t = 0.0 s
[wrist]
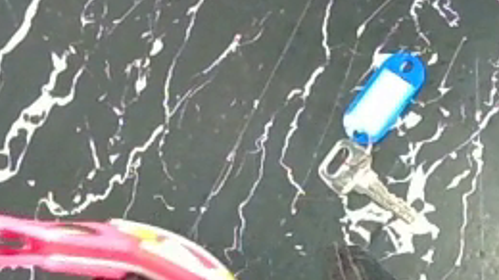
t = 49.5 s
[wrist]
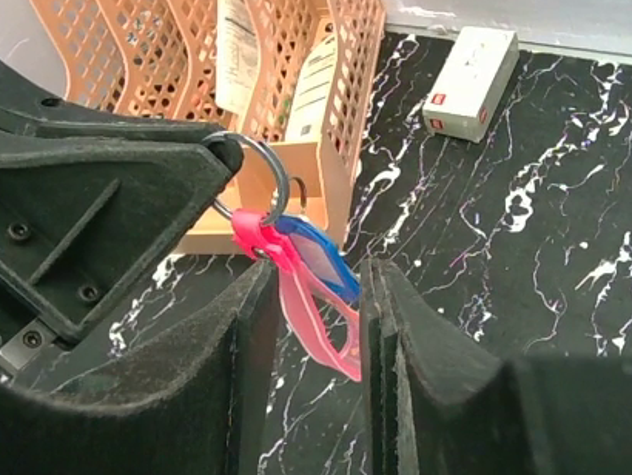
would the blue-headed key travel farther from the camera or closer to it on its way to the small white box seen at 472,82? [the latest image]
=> farther
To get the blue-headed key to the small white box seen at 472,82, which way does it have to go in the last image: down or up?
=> up
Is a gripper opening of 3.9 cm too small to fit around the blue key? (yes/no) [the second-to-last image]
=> no
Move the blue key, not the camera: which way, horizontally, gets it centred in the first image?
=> left
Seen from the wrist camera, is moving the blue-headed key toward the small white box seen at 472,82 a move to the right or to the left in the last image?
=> right
